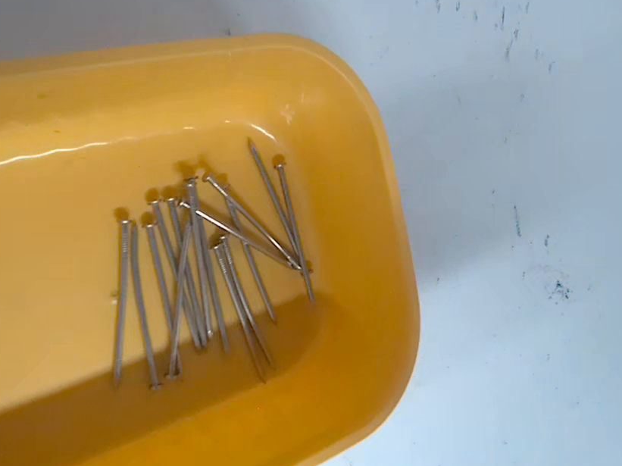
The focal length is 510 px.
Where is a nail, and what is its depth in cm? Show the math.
Location: (295, 234)
Opposite edges: (278, 164), (311, 302)
Apparent size = √((311 - 278)² + (302 - 164)²) = 142 px
True size ≈ 7.3 cm
Distance from the camera = focal length × true size / apparent size = 510 × 7.3 / 142 = 26.2 cm
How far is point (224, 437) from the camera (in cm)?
24.4
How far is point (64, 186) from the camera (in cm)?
22.9
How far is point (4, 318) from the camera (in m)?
0.22
